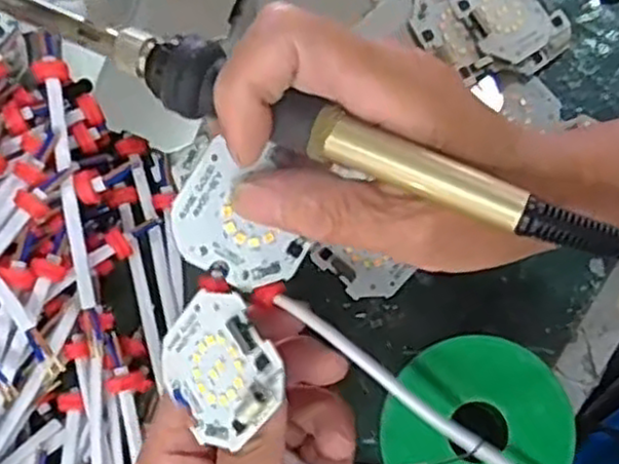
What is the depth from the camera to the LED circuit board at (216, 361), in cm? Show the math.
Edge pixels: (182, 311), (260, 429)
True size parallel to the image plane ≈ 4.5 cm
Size in pixels = √((260 - 182)² + (429 - 311)²) = 141 px
Focal length ≈ 750 px
Depth = focal length · true size / size in pixels = 750 · 4.5 / 141 = 23.9 cm
